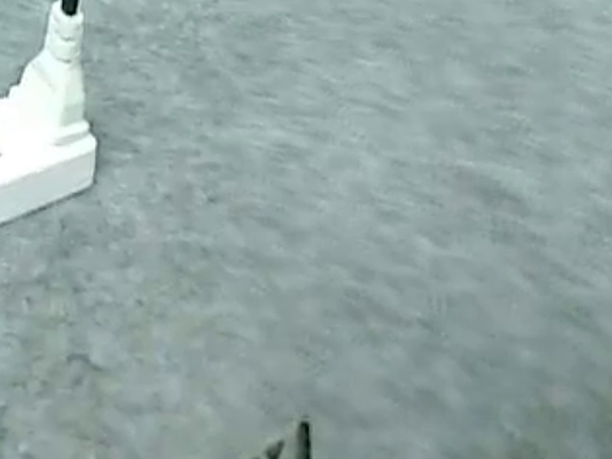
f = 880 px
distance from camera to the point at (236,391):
25.3 cm.
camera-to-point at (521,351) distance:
29.4 cm.
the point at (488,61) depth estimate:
41.7 cm.
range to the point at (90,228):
28.2 cm.
